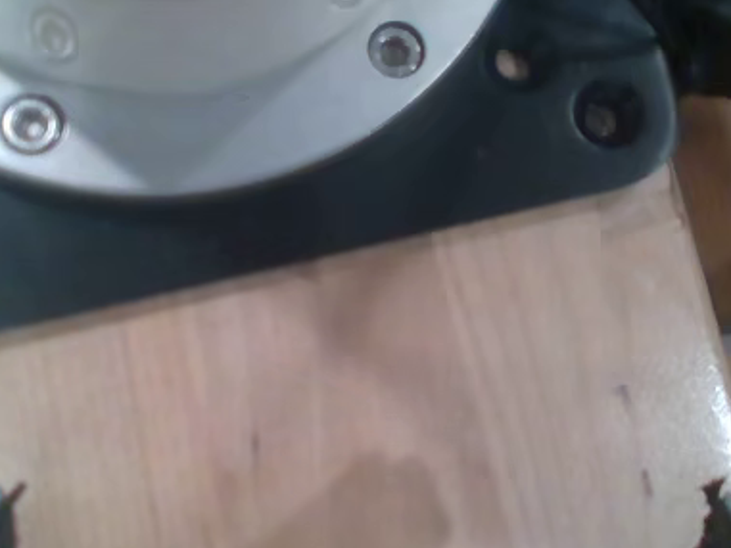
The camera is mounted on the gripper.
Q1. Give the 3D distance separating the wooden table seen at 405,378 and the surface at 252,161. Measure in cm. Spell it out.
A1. four centimetres

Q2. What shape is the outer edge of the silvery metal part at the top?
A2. Curved, like part of a circle

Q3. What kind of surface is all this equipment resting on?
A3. It is resting on a light-coloured wooden surface with visible grain.

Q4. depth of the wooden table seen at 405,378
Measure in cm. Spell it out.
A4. nineteen centimetres

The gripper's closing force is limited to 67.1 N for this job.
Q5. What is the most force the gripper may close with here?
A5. 67.1 N

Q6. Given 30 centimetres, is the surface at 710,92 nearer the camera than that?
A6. yes

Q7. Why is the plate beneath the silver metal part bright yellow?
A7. The plate isn't bright yellow; it is a dark, nearly black colour.

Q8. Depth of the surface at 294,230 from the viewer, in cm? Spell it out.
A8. eighteen centimetres

